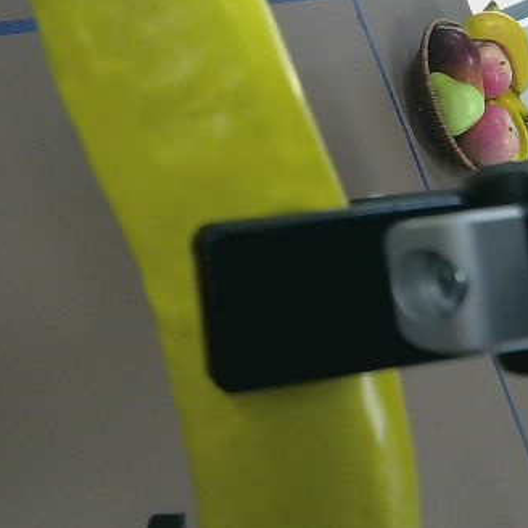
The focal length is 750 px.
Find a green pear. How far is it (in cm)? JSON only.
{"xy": [459, 102], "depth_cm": 94.5}
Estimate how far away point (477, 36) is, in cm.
105.1
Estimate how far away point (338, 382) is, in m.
0.124
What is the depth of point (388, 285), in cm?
10.2
